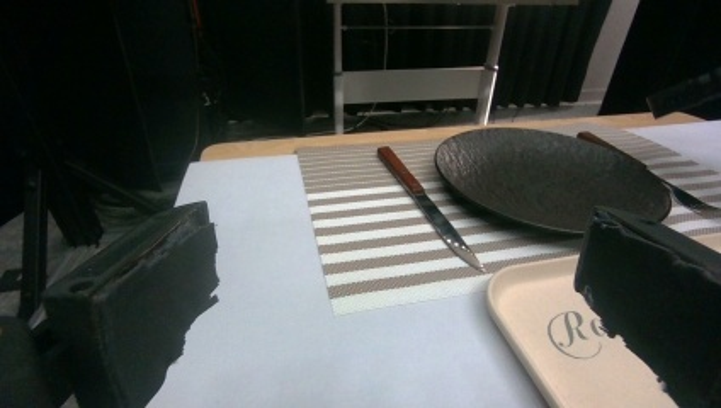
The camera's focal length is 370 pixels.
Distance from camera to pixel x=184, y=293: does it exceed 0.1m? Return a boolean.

False

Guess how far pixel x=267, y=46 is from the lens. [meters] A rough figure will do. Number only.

1.6

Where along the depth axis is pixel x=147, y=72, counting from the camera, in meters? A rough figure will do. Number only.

1.2

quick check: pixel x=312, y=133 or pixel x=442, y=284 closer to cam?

pixel x=442, y=284

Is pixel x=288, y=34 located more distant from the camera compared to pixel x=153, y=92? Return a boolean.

True

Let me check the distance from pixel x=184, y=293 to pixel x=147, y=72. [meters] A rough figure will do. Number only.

1.4

